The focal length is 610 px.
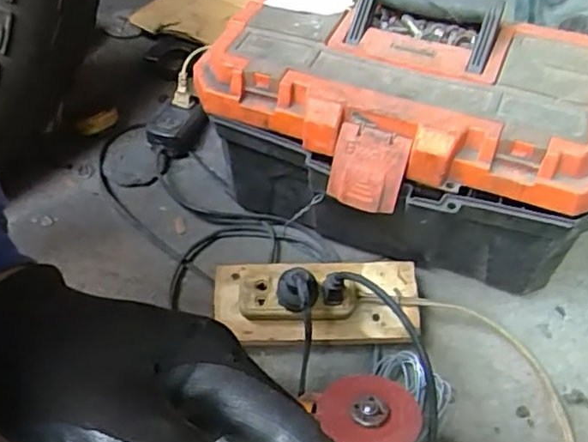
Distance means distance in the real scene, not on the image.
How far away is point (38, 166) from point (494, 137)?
0.560m

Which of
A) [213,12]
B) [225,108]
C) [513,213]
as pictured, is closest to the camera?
[513,213]

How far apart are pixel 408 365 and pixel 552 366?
137 mm

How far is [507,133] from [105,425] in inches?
15.89

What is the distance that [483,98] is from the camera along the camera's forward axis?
1.739ft

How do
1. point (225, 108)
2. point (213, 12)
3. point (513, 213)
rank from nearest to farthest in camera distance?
point (513, 213) → point (225, 108) → point (213, 12)

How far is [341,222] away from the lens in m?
0.646

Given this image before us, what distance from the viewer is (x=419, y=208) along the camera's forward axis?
0.536 metres

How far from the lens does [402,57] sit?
56.7 centimetres

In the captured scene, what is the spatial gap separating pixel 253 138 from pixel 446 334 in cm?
27.1

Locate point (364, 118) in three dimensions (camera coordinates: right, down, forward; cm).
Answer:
(6.0, -8.7, 52.6)

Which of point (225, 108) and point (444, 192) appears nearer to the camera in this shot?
point (444, 192)

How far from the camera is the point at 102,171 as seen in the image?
75.9 cm

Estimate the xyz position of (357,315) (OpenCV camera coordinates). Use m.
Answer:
(0.062, 0.092, 0.600)

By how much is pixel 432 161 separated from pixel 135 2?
70.9 centimetres

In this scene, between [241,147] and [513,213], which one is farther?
[241,147]

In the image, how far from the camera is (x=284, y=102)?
1.822 ft

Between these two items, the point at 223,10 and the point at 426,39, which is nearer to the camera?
the point at 426,39

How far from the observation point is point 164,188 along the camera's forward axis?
2.440 feet

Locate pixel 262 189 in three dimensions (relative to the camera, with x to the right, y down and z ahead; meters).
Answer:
(-0.034, -0.035, 0.672)

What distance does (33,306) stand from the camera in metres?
0.239

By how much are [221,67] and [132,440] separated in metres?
0.429

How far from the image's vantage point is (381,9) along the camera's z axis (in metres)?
0.612
